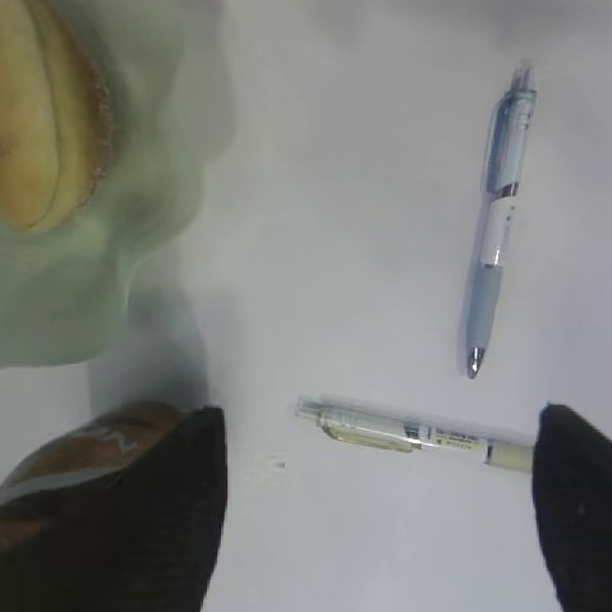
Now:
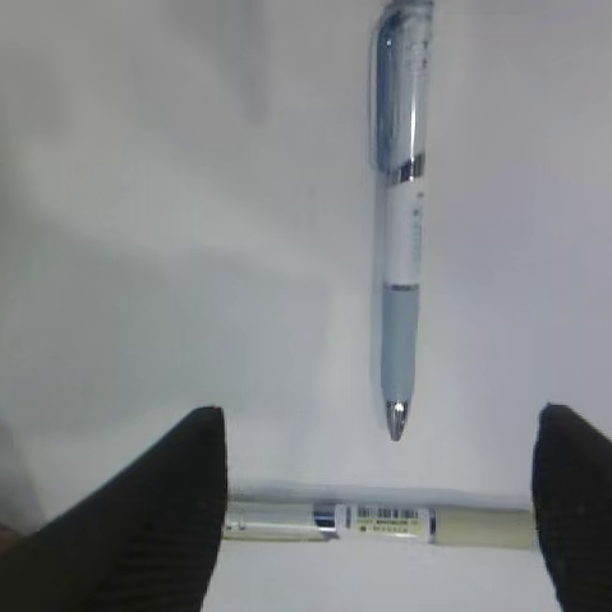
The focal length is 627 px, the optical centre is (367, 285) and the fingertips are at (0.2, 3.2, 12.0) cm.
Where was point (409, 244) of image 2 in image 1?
[501, 238]
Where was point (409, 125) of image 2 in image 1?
[512, 163]
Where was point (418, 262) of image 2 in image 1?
[505, 251]
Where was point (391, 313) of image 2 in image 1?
[481, 284]
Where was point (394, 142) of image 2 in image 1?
[499, 174]
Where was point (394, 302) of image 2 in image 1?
[484, 276]
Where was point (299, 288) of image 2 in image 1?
[418, 262]
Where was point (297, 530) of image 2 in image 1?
[391, 438]
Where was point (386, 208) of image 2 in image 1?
[488, 214]
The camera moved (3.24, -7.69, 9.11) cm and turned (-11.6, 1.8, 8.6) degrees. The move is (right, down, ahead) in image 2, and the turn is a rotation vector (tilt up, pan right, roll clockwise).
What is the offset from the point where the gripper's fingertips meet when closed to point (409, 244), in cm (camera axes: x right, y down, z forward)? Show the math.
Match in image 1: (501, 238)
Lens distortion: small
Corrected for the turn = (501, 238) rotated by (11.6, -1.8, -8.6) degrees = (467, 89)
Parallax in y = 89 − 244 = -155 px
Pixels from centre = 89 − 285 = -196 px
Depth = (focal length × move down − pixels from centre × move ahead) ÷ parallax = (627 × (-7.69) − (-196) × 9.11) ÷ (-155) = (-4821.63 − (-1785.56)) ÷ (-155) = -3036.07 ÷ (-155) = 19.6 cm
Right of the camera = (x − centre x) × depth ÷ focal length = (409 − 367) × 19.6 ÷ 627 = 1.3 cm
Down from the camera = (y − centre y) × depth ÷ focal length = (244 − 285) × 19.6 ÷ 627 = -1.3 cm
From the fingertips = (right, down, depth) − fingertips = (1.3, -1.3, 19.6) − (0.2, 3.2, 12.0) = (1.1, -4.5, 7.6) cm
Would the fingertips close on that exact spot? no
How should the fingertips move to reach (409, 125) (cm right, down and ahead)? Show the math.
Match in image 1: (512, 163)
Lens distortion: small
Corrected for the turn = (512, 163) rotated by (11.6, -1.8, -8.6) degrees = (469, 5)
Parallax in y = 5 − 125 = -120 px
Pixels from centre = 5 − 285 = -280 px
Depth = (focal length × move down − pixels from centre × move ahead) ÷ parallax = (627 × (-7.69) − (-280) × 9.11) ÷ (-120) = (-4821.63 − (-2550.8)) ÷ (-120) = -2270.83 ÷ (-120) = 18.9 cm
Right of the camera = (x − centre x) × depth ÷ focal length = (409 − 367) × 18.9 ÷ 627 = 1.3 cm
Down from the camera = (y − centre y) × depth ÷ focal length = (125 − 285) × 18.9 ÷ 627 = -4.8 cm
From the fingertips = (right, down, depth) − fingertips = (1.3, -4.8, 18.9) − (0.2, 3.2, 12.0) = (1.1, -8.0, 6.9) cm
Would the fingertips close on that exact spot? no
